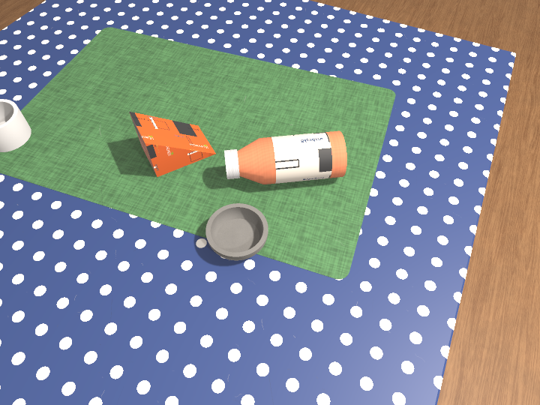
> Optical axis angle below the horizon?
55 deg
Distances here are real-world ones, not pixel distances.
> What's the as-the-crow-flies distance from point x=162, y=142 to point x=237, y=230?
120 mm
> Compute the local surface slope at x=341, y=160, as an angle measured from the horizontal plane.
57 deg
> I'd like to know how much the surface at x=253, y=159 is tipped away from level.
40 deg
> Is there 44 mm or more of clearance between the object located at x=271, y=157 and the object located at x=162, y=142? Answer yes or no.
No
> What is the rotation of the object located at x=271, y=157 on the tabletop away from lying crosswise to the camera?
7 deg
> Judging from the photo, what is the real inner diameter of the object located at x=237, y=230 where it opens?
50 mm
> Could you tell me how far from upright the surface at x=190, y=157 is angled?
0 deg
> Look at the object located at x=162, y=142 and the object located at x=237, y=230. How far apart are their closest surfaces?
82 mm
